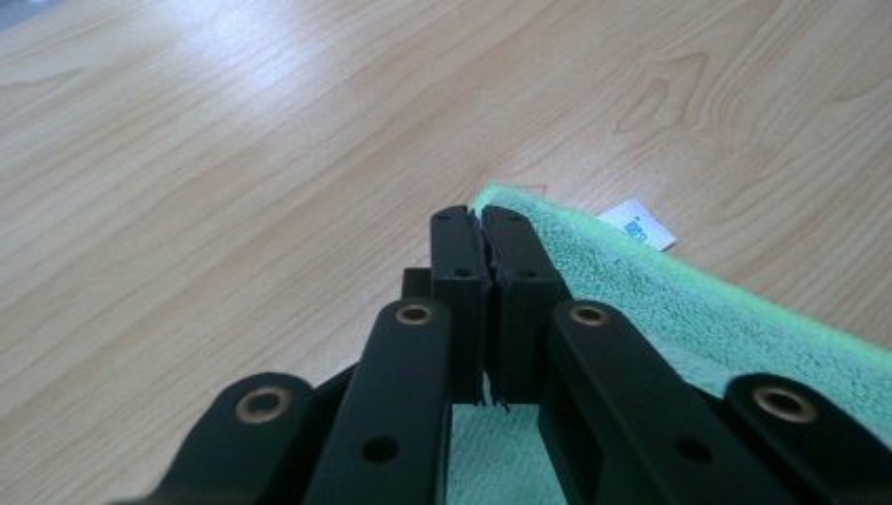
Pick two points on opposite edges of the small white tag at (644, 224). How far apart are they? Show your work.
Physical span: about 2.2 cm
Edge pixels: (615, 208), (674, 240)
Span in pixels = sqrt((674 - 615)^2 + (240 - 208)^2) = 67 px
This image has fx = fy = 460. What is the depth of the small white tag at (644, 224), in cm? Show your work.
Distance = focal length * physical span / span in pixels = 460 * 2.2 / 67 = 15.1 cm
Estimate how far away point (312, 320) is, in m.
0.143
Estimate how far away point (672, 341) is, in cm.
12.6
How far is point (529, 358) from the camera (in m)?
0.086
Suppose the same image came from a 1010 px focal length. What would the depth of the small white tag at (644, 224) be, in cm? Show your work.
Distance = focal length * physical span / span in pixels = 1010 * 2.2 / 67 = 33.2 cm
